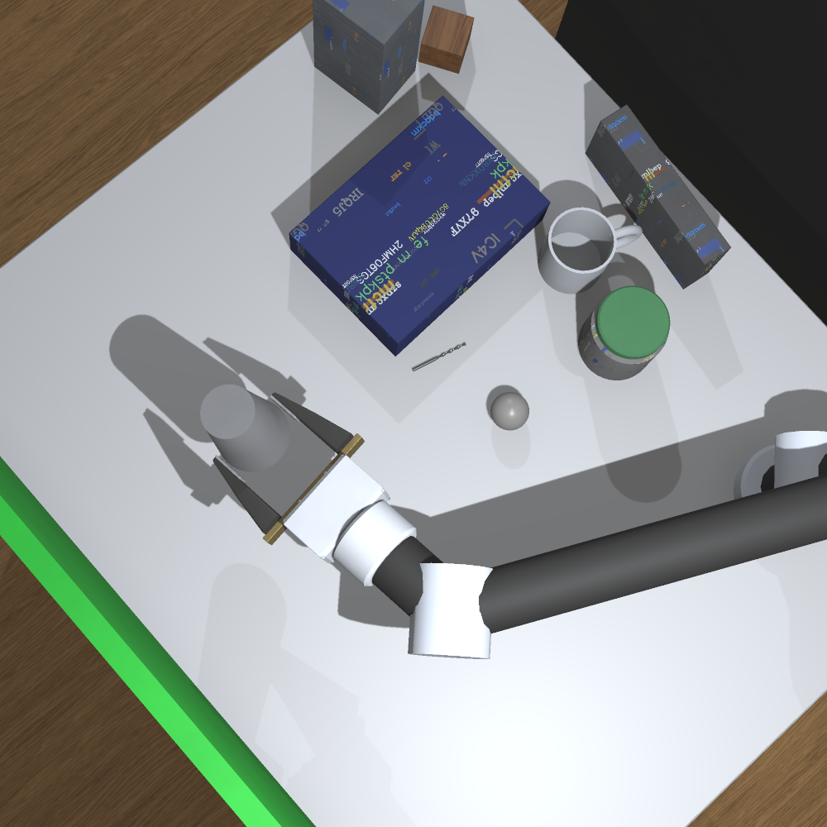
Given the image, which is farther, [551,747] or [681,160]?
[681,160]

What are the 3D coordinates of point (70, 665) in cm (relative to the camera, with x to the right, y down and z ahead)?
(-53.5, 39.3, 224.4)

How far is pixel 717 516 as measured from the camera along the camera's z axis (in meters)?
1.243

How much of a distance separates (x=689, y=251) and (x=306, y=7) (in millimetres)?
1237

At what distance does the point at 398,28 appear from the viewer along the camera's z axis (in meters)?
1.389

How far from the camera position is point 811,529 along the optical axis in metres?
1.239

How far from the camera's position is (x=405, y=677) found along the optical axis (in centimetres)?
144.1

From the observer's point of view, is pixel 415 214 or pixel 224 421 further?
pixel 415 214

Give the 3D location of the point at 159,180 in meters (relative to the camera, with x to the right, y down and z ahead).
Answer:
(-0.270, -0.247, 1.525)

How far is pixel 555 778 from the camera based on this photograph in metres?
1.430

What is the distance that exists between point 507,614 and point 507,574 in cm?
3.4

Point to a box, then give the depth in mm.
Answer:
[418, 225], 1470 mm

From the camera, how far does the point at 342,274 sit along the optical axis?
1.455 m

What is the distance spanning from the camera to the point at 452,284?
57.47 inches

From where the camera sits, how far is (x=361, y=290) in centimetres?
145.3

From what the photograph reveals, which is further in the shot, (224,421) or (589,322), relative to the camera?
(589,322)

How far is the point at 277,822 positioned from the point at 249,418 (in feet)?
1.151

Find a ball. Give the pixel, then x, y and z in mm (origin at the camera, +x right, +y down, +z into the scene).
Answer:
[509, 411], at (98, -2, 1458)

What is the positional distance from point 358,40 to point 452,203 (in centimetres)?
18.9
